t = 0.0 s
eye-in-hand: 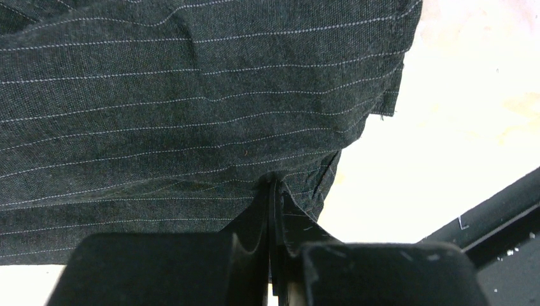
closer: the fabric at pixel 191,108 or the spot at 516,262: The fabric at pixel 191,108.
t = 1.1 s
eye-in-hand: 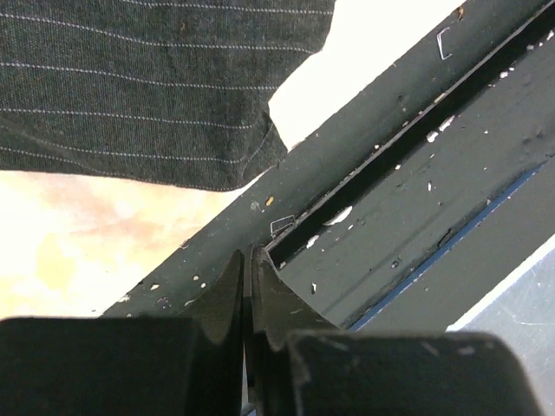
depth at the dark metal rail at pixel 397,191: 18.8 cm.
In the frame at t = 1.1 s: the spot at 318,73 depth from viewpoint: 15.3 cm.
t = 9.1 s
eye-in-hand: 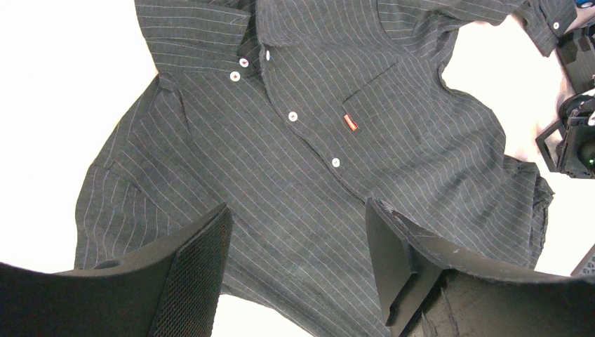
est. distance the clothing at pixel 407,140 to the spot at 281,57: 20.7 cm.
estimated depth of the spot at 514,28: 51.6 cm.
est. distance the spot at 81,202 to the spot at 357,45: 37.5 cm.
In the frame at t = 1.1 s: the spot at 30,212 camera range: 12.9 cm.
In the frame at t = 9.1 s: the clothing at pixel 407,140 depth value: 42.7 cm.
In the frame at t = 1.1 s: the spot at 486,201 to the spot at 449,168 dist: 3.8 cm.
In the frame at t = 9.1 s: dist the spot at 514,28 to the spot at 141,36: 58.1 cm.
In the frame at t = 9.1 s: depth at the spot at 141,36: 33.6 cm.
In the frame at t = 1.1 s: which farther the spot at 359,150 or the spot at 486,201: The spot at 486,201.
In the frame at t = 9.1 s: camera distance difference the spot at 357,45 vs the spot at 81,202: 9.4 cm.
